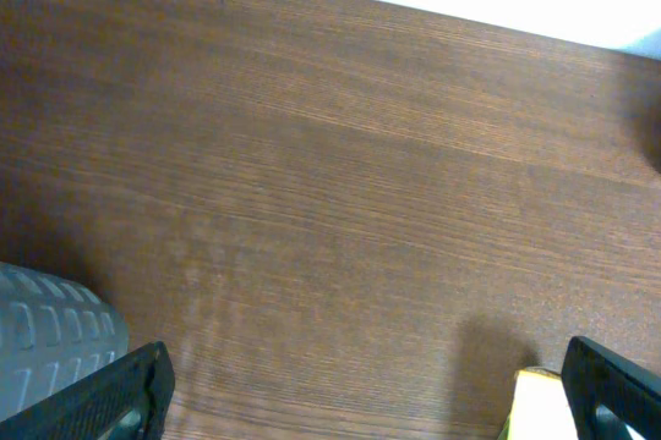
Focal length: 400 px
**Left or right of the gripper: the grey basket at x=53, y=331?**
Left.

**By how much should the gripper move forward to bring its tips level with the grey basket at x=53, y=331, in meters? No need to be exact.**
0.10 meters.

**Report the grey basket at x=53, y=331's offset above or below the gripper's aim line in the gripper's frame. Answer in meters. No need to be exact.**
0.08 meters down.

